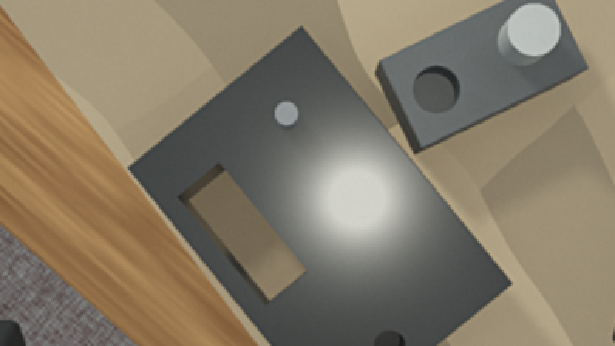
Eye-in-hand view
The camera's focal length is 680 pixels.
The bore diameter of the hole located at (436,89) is 1.9 cm.
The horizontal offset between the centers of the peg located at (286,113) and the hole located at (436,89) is 6.1 cm.
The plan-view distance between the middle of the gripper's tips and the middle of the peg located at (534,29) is 12.5 cm.
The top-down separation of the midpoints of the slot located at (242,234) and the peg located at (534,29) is 13.5 cm.
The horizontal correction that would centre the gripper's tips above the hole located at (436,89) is 8.9 cm.
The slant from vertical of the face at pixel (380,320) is 90 deg.
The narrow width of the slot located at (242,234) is 2.1 cm.
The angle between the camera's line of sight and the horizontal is 84 deg.
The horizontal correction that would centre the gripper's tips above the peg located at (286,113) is 6.5 cm.
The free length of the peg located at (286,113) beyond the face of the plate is 1.0 cm.
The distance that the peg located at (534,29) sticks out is 1.5 cm.
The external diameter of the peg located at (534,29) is 2.0 cm.
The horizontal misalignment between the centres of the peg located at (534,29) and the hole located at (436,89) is 3.9 cm.
